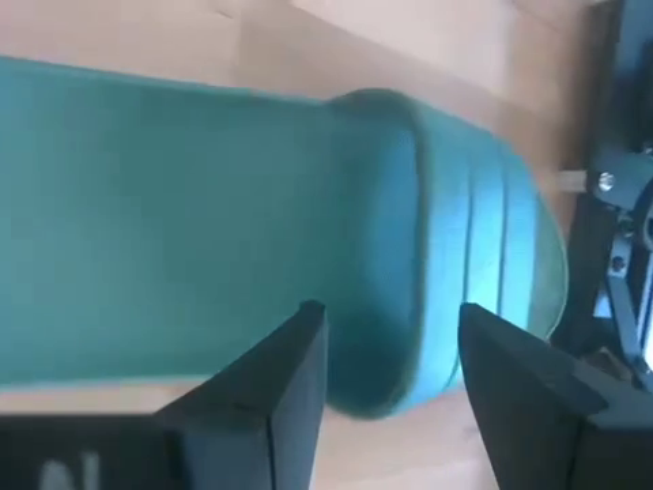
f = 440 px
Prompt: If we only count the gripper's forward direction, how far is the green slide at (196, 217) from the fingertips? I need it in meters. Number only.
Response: 0.047

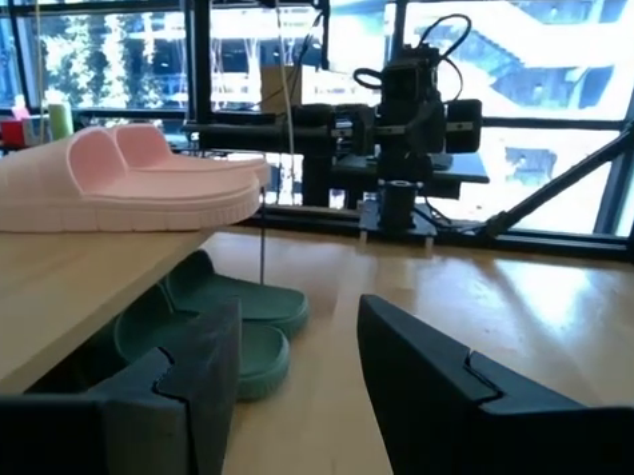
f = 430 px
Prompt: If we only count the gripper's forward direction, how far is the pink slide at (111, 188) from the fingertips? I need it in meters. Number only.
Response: 0.209

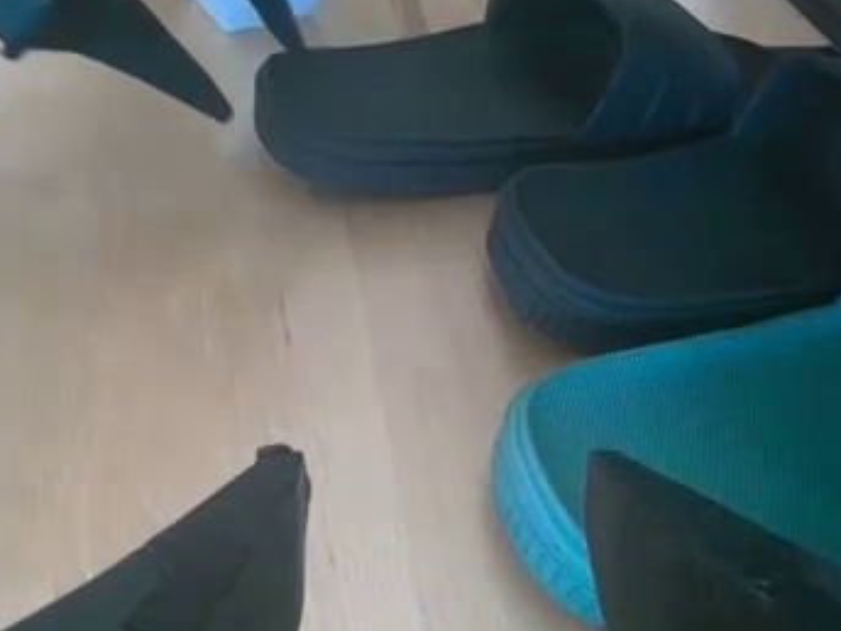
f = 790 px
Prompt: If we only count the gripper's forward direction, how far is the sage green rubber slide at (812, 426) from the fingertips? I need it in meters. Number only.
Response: 0.109

